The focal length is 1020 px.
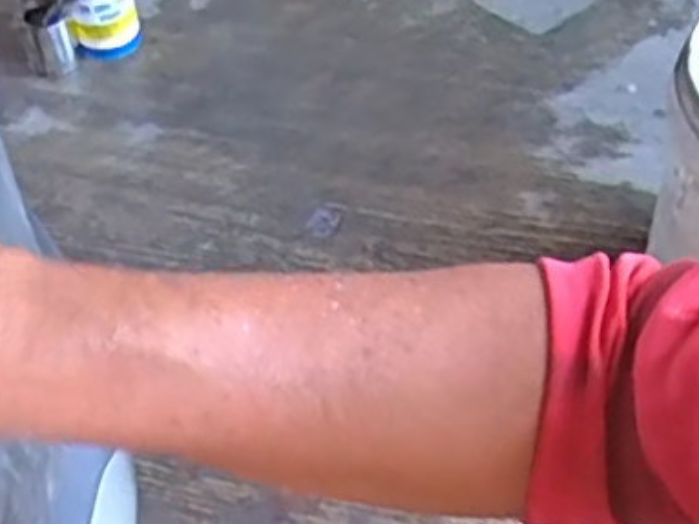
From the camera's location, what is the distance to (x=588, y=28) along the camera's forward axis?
1382 millimetres

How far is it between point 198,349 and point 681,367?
148 mm

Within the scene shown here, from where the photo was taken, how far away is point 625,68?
1.335 m

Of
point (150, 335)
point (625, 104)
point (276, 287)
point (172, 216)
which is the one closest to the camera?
point (150, 335)

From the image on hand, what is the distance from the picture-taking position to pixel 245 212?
1163mm

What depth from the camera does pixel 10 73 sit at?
1302 mm

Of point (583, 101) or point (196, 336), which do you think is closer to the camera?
point (196, 336)

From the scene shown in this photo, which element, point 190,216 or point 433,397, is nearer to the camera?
point 433,397

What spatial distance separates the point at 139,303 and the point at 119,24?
110.0 cm

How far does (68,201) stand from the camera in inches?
45.49

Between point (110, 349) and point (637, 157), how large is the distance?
1.047 m

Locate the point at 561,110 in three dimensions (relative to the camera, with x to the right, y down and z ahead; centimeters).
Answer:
(26.6, -19.0, 128.2)

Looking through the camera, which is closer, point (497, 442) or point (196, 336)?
point (196, 336)

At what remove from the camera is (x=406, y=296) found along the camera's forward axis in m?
0.335

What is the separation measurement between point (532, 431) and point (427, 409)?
0.040m

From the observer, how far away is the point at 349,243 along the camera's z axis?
1136mm

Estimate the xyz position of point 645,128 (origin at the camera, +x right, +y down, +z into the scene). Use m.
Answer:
(0.365, -0.164, 1.258)

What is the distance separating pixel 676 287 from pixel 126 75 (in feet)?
3.659

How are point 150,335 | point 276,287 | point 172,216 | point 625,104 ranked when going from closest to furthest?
point 150,335 < point 276,287 < point 172,216 < point 625,104

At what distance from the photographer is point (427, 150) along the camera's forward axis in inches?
48.50

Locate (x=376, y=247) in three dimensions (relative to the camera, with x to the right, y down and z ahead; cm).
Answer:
(3.0, -1.6, 112.8)

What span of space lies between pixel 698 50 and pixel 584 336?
2.278 ft

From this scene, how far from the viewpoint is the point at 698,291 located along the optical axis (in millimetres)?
330
